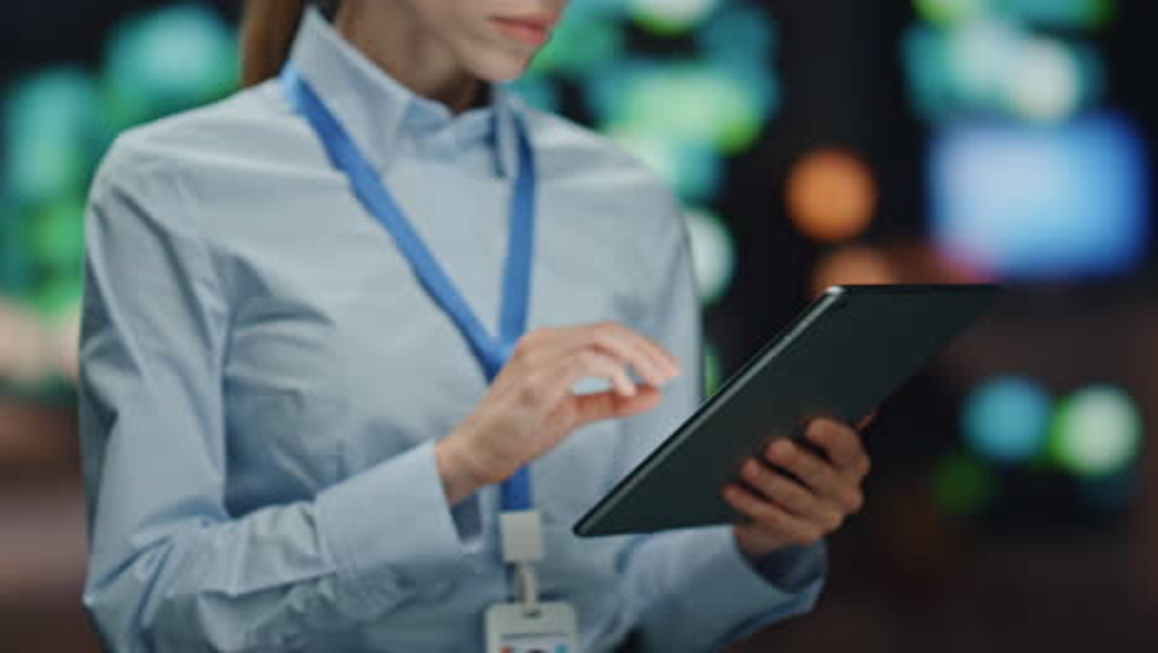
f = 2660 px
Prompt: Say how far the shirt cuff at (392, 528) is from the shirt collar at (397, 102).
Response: around 0.31 meters

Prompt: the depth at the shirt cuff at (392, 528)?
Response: around 1.70 meters

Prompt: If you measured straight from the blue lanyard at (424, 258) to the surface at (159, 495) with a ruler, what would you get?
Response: around 0.24 meters

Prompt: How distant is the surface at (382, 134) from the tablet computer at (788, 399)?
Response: around 0.36 meters

